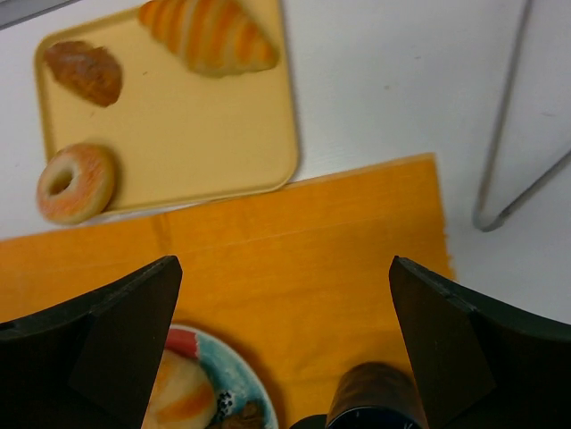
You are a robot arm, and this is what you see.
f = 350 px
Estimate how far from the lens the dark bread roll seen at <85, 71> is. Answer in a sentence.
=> From the look of it, the dark bread roll seen at <85, 71> is 387 millimeters from the camera.
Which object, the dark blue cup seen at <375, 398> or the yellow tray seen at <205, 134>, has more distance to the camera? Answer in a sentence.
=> Of the pair the dark blue cup seen at <375, 398> and the yellow tray seen at <205, 134>, the one farther out is the yellow tray.
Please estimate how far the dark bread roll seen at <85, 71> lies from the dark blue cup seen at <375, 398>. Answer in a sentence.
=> Going straight from the dark bread roll seen at <85, 71> to the dark blue cup seen at <375, 398> covers 433 millimeters.
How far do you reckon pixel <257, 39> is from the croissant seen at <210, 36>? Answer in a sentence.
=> The real-world distance between pixel <257, 39> and the croissant seen at <210, 36> is approximately 44 millimeters.
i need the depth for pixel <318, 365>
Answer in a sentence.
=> From the look of it, pixel <318, 365> is 356 millimeters from the camera.
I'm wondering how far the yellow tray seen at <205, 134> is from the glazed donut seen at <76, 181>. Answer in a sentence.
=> Going straight from the glazed donut seen at <76, 181> to the yellow tray seen at <205, 134> covers 149 millimeters.
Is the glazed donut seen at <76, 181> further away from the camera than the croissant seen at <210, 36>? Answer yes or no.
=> yes
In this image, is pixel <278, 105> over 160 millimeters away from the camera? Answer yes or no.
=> yes
